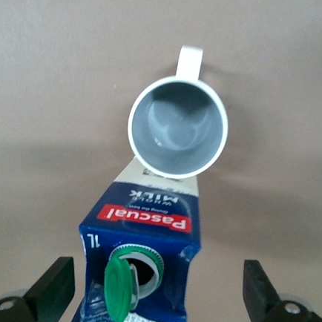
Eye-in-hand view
Please compute the straight-line distance between the cup at (177, 126) and the milk at (143, 270). Use mm. Tell me briefly. The distance from the cup at (177, 126) to the milk at (143, 270) is 202 mm.
Please compute the straight-line distance between the surface at (182, 243) and the surface at (16, 271). Use mm. Tell me briefly. The distance from the surface at (182, 243) to the surface at (16, 271) is 336 mm.
Please compute the straight-line distance between the surface at (63, 292) and the surface at (320, 3). Use mm. Tell me briefly. The distance from the surface at (63, 292) to the surface at (320, 3) is 341 mm.
Please compute the straight-line distance between the surface at (31, 131) and the surface at (295, 308). Use mm. Tell me briefly. The distance from the surface at (31, 131) to the surface at (295, 308) is 328 mm.
